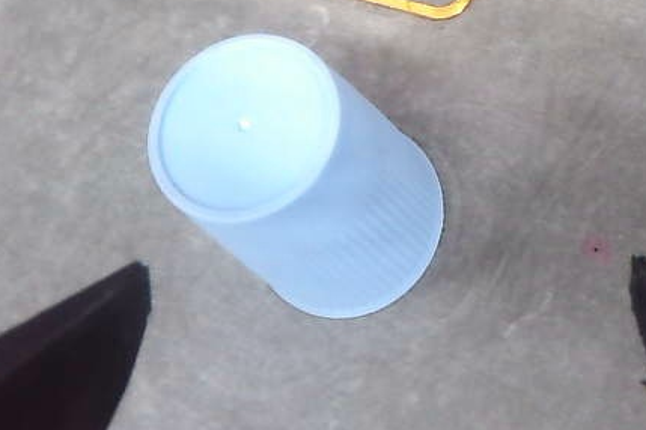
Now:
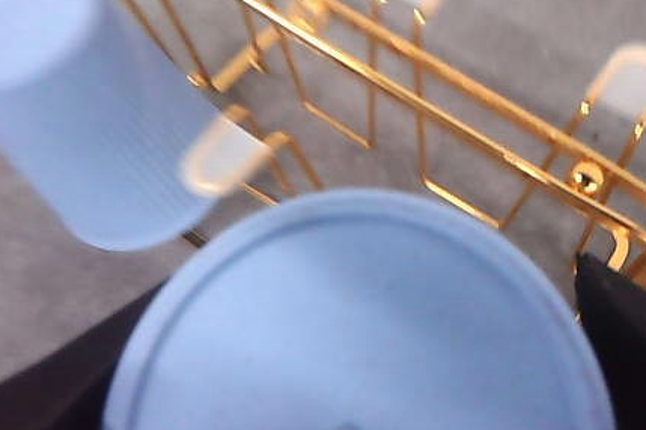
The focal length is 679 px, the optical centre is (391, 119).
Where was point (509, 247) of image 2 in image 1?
moved
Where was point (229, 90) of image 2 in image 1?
out of view
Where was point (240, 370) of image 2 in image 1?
moved
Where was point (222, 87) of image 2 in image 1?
out of view
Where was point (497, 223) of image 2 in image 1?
out of view
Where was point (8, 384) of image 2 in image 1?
on the gripper
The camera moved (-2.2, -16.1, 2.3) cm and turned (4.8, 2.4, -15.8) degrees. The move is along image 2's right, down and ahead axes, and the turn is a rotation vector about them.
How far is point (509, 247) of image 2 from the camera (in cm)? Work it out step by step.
In image 1: it moved, so can't triangulate
Estimated depth ≈ 8.2 cm
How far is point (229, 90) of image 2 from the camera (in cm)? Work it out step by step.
In image 1: out of view, so can't triangulate
Estimated depth ≈ 38.2 cm
